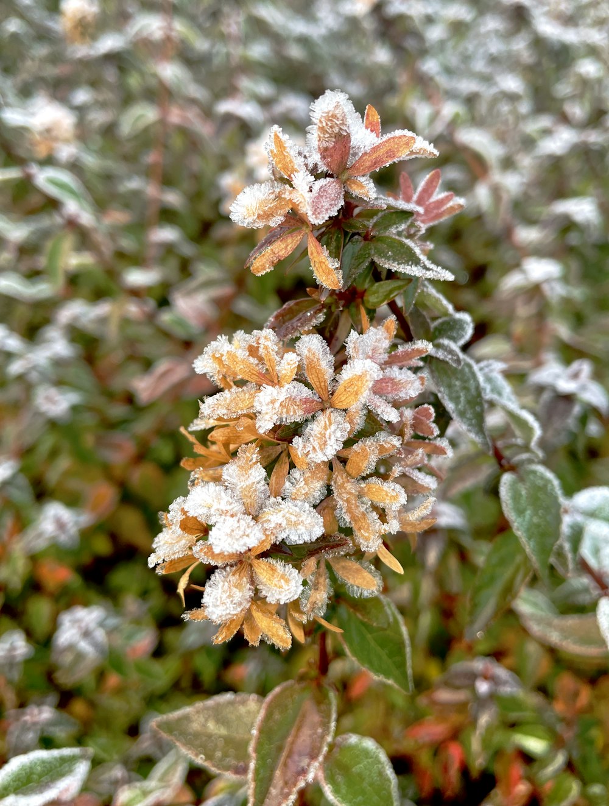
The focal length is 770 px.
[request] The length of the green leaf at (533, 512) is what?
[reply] It measures roughly 2.3 centimeters.
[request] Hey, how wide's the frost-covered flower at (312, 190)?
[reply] Roughly 3.4 centimeters.
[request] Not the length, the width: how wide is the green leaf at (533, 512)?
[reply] My estimate is 1.1 centimeters.
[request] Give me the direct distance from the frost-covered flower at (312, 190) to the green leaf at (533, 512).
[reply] Straight line: 7.6 centimeters.
